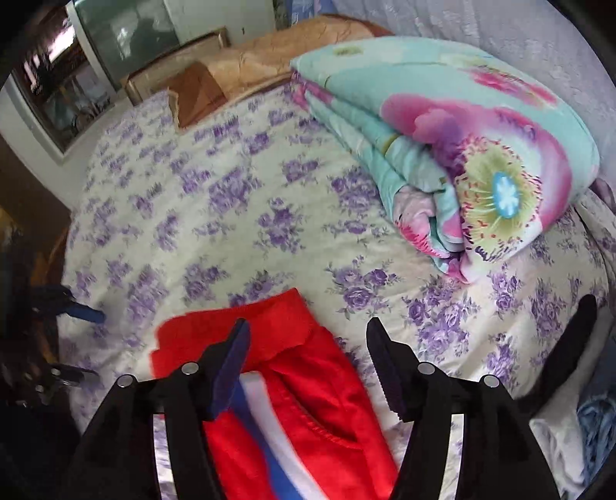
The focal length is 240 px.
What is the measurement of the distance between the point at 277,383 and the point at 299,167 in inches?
9.28

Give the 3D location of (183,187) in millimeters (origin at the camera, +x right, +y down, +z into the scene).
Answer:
(-180, -106, 292)

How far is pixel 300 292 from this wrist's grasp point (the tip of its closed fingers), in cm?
8.0

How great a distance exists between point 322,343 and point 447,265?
129mm

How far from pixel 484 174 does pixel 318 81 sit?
10.51 inches

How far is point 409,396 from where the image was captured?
6.3 centimetres

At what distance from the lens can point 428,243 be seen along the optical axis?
0.183 meters

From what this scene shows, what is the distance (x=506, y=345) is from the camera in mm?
160

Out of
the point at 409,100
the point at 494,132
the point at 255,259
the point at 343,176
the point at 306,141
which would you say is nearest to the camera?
the point at 494,132

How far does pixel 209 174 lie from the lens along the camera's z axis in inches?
11.53

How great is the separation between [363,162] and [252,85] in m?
0.316

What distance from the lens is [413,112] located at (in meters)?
0.156

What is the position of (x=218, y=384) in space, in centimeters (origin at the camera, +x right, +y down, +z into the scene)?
(-3.2, 4.2, 7.0)

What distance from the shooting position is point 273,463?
14.0 cm

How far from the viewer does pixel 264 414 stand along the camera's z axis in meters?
0.156

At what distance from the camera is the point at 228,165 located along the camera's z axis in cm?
29.3

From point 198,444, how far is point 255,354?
5.30 inches

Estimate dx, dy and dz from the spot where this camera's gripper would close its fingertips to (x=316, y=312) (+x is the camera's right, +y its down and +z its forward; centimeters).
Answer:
(0.4, 0.6, 6.9)

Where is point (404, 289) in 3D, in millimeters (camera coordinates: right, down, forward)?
(83, 24, 194)

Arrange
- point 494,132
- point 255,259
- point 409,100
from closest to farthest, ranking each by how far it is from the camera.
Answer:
1. point 494,132
2. point 409,100
3. point 255,259

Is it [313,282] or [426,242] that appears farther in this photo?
[313,282]

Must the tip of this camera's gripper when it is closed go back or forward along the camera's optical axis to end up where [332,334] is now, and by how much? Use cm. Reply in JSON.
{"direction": "forward", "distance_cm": 5.6}

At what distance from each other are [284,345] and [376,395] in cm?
8.8

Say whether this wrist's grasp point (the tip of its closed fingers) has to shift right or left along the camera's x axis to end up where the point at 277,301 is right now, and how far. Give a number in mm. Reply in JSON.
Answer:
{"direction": "left", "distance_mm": 26}

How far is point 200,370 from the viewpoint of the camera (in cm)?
7.1

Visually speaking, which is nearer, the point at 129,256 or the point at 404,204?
the point at 404,204

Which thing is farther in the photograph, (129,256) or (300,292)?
(129,256)
